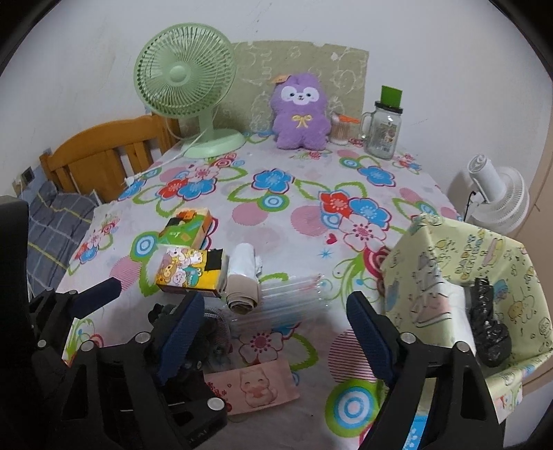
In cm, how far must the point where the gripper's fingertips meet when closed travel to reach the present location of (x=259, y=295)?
5.6

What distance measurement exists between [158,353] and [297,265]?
0.627 ft

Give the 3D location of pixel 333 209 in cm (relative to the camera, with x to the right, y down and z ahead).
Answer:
(8.7, -4.1, 30.9)

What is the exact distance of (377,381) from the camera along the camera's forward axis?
0.143 meters

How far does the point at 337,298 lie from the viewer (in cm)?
20.8

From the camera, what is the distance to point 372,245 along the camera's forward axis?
25.9 cm

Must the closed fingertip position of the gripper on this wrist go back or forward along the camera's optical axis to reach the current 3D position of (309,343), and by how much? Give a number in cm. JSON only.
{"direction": "forward", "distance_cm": 4.7}

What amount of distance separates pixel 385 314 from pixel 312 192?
0.223 m

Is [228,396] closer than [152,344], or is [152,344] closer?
[152,344]

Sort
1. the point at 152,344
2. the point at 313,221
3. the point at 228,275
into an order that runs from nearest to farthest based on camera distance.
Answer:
the point at 152,344 → the point at 228,275 → the point at 313,221

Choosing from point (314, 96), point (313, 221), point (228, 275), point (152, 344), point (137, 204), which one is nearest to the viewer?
point (152, 344)

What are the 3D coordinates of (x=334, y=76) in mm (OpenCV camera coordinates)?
(162, -434, 439)

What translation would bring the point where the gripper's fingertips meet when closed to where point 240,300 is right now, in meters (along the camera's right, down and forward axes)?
(-0.028, 0.013, 0.032)

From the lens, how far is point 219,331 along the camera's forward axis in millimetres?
165

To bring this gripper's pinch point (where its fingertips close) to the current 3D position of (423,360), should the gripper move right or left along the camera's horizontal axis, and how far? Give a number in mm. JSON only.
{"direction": "right", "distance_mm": 52}

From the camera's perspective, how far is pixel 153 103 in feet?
1.063

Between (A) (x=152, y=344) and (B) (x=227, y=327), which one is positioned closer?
(A) (x=152, y=344)

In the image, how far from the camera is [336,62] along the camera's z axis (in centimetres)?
40.8

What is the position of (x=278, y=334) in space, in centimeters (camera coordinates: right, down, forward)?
(0.3, 9.0, 18.3)

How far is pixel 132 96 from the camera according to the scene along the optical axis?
0.463 m

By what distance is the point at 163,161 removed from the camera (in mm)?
454

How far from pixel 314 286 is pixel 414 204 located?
0.264m

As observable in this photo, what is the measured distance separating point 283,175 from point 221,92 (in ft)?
0.711

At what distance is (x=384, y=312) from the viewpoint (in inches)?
7.55

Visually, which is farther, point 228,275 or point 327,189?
point 327,189

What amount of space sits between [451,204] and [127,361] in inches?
20.69

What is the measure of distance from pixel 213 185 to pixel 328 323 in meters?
0.299
